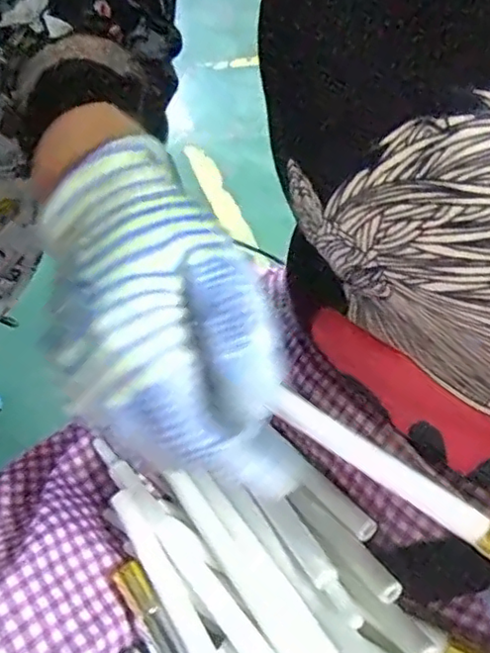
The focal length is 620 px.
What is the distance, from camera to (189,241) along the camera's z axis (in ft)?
0.69

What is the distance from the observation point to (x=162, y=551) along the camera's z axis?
10.37 inches

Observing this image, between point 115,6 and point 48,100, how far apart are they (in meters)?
0.05

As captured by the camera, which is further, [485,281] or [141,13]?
[141,13]

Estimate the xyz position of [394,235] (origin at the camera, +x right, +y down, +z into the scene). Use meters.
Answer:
(0.042, -0.026, 0.177)

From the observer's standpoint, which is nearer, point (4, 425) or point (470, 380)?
point (470, 380)

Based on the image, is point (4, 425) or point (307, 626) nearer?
point (307, 626)

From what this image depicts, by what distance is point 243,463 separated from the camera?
0.666 ft

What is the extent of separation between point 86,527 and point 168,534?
0.04 m

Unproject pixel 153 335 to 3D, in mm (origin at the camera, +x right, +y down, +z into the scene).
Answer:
(-29, 3, 198)

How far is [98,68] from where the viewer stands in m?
0.28

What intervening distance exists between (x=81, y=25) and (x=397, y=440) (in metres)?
0.23

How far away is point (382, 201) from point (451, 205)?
0.79 inches

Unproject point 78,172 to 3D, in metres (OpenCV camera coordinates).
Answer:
(-0.062, -0.057, 0.229)

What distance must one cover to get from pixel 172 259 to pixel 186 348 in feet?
0.10

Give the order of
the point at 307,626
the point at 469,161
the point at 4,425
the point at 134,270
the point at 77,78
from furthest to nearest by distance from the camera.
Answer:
the point at 4,425
the point at 77,78
the point at 307,626
the point at 134,270
the point at 469,161

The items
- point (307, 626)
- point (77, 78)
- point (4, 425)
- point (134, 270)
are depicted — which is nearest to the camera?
point (134, 270)

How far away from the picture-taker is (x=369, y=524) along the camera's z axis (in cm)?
25.8

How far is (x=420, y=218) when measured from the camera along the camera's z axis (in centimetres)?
16.9

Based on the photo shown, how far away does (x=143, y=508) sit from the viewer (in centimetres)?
27.0

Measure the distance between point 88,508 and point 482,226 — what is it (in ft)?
0.70

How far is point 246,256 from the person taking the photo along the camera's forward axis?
215 mm

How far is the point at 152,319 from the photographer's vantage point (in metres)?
0.20
